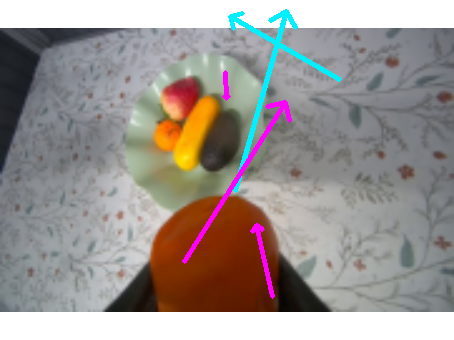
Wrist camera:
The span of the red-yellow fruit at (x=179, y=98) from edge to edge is 63 mm.
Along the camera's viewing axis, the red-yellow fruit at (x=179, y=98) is 242 mm out.
